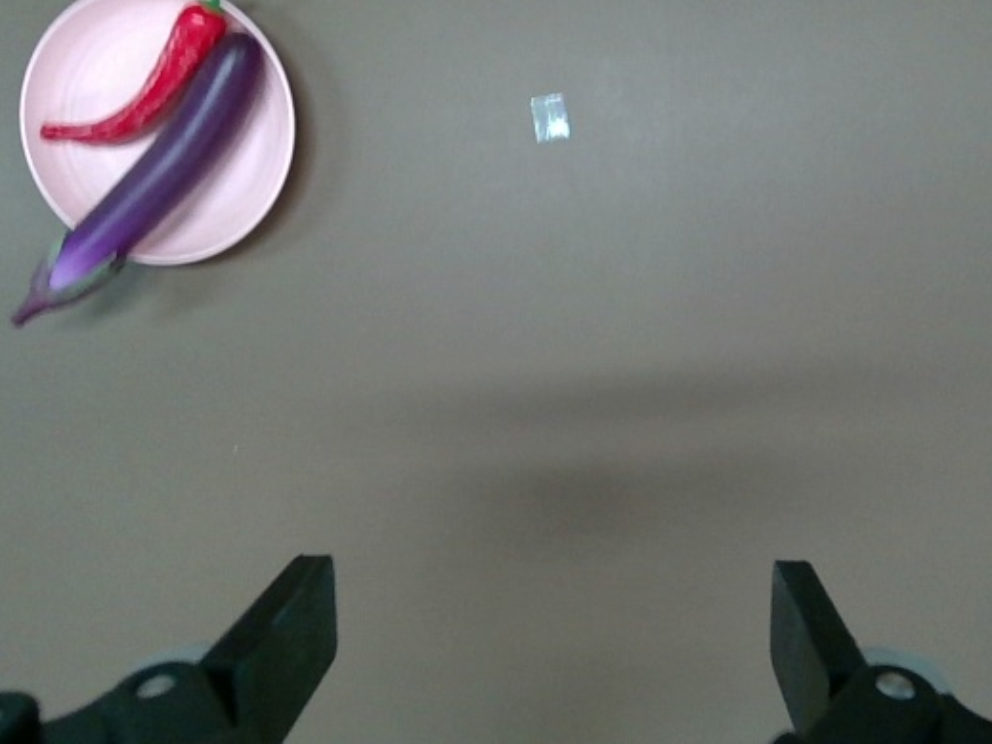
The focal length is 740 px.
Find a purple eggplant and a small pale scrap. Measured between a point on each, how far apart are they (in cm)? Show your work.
Purple eggplant: pixel (213, 108), depth ≈ 50.5 cm
Small pale scrap: pixel (549, 111), depth ≈ 54.0 cm
Difference in the image plane ≈ 22.8 cm
Depth difference = 54.0 - 50.5 = 3.5 cm
Distance = sqrt(difference in the image plane^2 + depth difference^2) = sqrt(22.8^2 + 3.5^2) = 23.1 cm
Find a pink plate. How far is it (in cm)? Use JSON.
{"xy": [94, 56], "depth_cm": 53.6}
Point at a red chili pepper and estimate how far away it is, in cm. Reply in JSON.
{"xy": [201, 25], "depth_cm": 50.2}
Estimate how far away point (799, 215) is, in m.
0.54
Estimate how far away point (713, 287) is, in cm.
54.7
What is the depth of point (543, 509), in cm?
56.6
